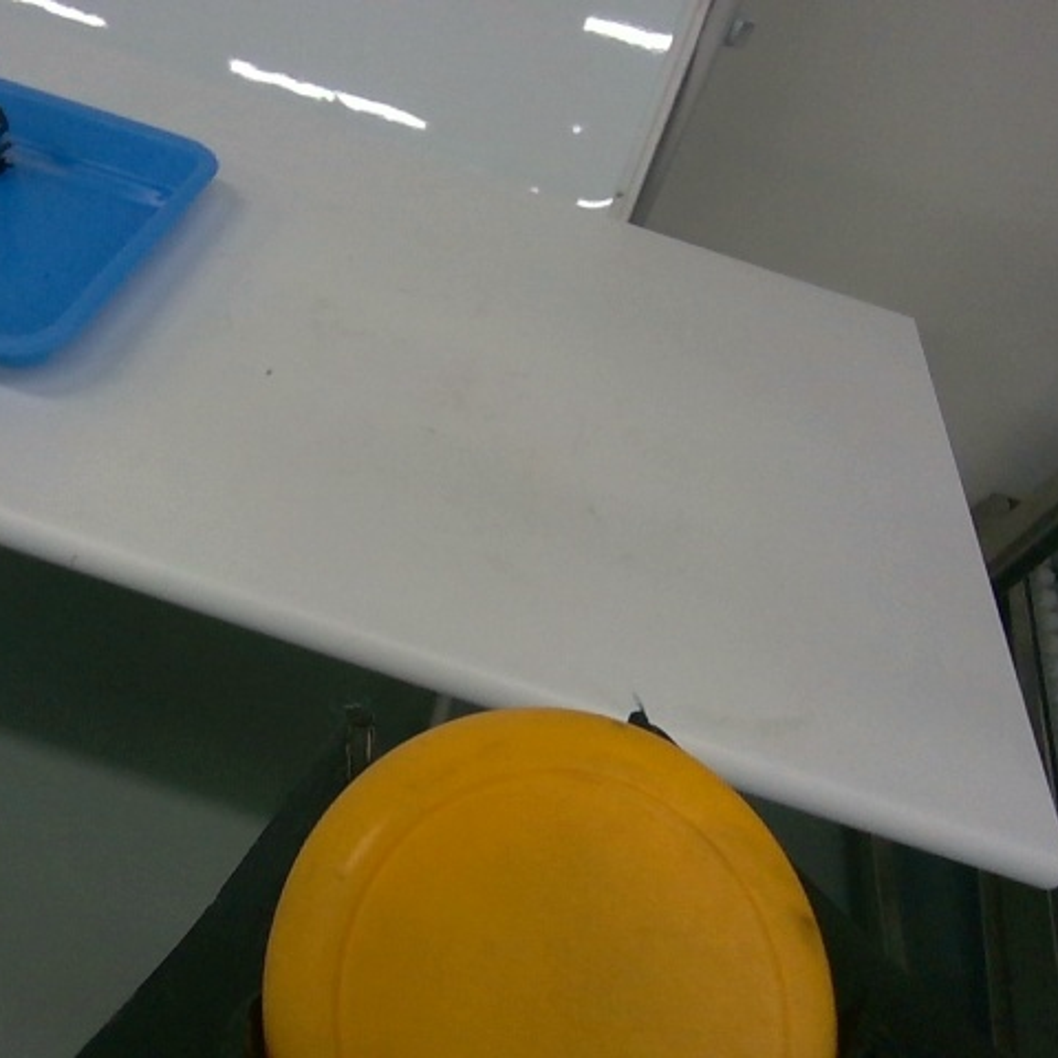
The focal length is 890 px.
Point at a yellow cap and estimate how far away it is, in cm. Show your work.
Location: (538, 882)
Endpoints: (287, 883), (796, 883)
Size in pixels = 796 - 287 = 509 px
Physical size: about 4.0 cm
Depth = focal length * physical size / size in pixels = 890 * 4.0 / 509 = 7.0 cm
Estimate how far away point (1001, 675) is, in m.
0.486
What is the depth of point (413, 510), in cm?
46.5
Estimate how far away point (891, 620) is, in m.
0.496
